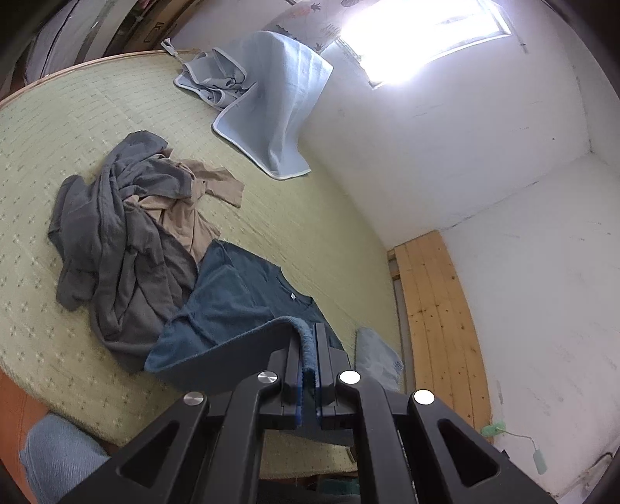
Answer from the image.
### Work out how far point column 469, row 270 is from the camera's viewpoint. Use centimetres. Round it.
~132 cm.

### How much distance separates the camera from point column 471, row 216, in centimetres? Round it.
~150 cm.

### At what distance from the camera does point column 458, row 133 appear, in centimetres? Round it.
~109 cm.

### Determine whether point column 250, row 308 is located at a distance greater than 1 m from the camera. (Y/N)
N.

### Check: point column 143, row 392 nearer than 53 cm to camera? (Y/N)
Y.

